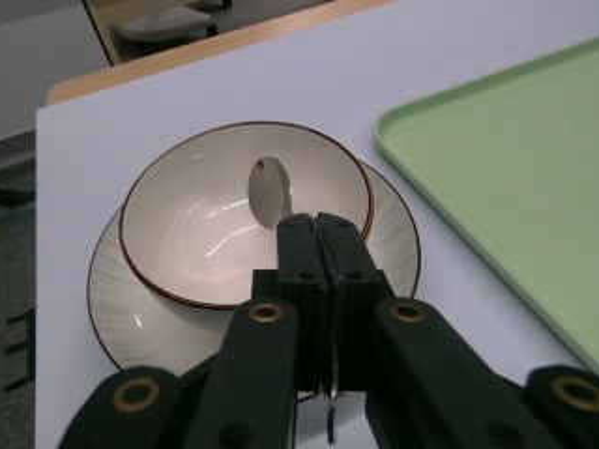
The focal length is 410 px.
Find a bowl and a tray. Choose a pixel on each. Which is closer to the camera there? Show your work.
Bowl: at (173, 244), depth ≈ 21.1 cm
Tray: at (532, 150), depth ≈ 28.4 cm
Depths: 21.1 < 28.4
Closer to the camera: bowl
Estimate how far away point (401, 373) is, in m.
0.06
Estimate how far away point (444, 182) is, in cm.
27.3
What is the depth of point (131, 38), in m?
1.74
